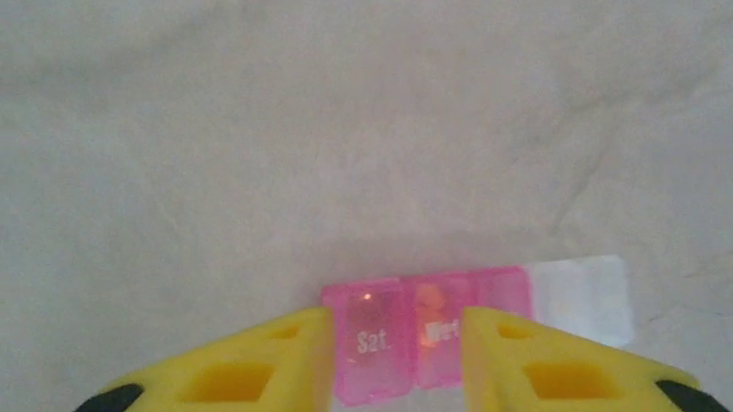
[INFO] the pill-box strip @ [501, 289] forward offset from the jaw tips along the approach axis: 8.3 centimetres
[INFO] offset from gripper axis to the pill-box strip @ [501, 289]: 4.3 centimetres right, 6.5 centimetres down
